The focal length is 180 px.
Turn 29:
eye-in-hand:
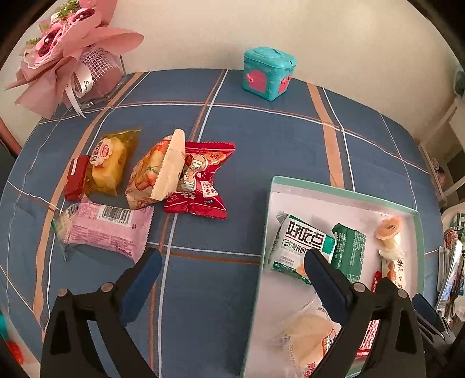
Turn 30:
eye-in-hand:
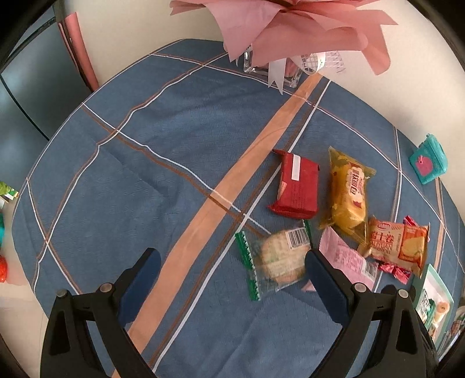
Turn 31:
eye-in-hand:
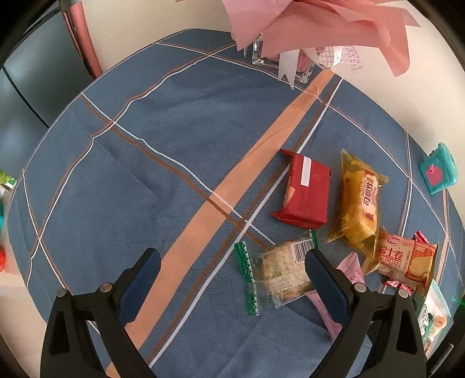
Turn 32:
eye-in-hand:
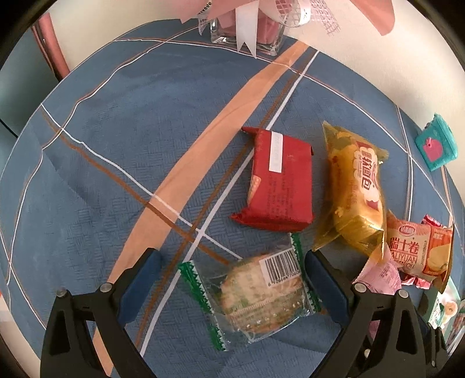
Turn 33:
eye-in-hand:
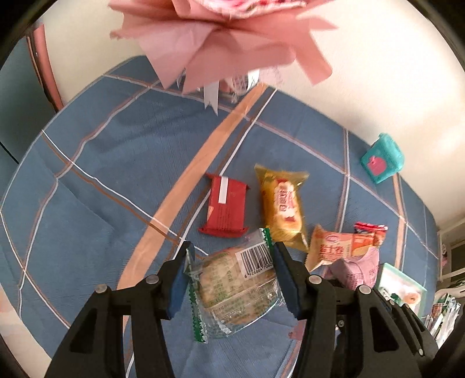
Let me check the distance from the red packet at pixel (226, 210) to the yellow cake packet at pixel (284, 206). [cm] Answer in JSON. {"value_cm": 6.2}
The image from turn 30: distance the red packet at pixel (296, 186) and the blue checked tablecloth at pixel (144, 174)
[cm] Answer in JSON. {"value_cm": 16.6}
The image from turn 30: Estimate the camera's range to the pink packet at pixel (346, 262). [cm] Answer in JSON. {"value_cm": 12.4}
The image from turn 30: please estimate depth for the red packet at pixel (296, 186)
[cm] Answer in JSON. {"value_cm": 16.9}
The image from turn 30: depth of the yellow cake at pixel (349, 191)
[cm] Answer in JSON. {"value_cm": 15.0}
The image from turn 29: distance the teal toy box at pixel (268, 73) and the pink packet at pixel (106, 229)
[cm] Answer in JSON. {"value_cm": 30.9}
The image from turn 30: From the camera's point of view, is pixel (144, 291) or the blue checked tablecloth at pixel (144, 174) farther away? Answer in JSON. {"value": "blue checked tablecloth at pixel (144, 174)"}
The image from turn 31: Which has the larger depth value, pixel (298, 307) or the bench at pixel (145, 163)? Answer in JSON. {"value": "bench at pixel (145, 163)"}
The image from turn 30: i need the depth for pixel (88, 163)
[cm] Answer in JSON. {"value_cm": 19.4}
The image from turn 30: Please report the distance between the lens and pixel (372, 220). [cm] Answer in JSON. {"value_cm": 17.1}
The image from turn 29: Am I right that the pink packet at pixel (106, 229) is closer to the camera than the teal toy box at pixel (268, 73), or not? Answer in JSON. {"value": true}
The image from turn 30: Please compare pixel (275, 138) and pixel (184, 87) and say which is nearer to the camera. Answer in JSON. {"value": "pixel (275, 138)"}
